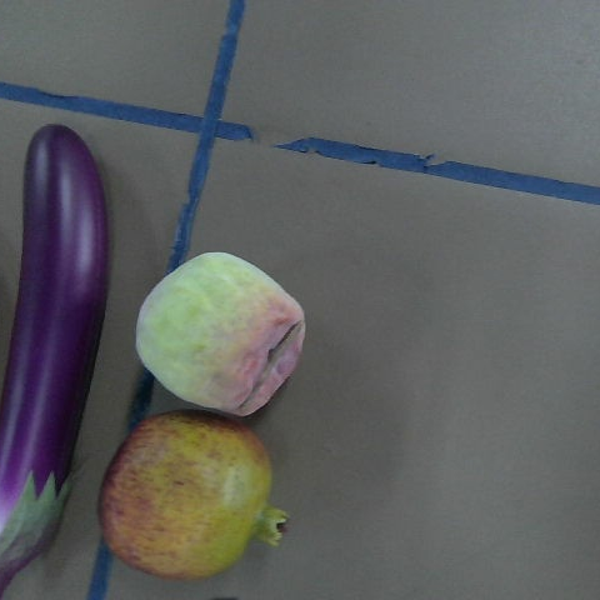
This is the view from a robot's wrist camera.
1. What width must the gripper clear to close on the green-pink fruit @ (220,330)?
7.8 cm
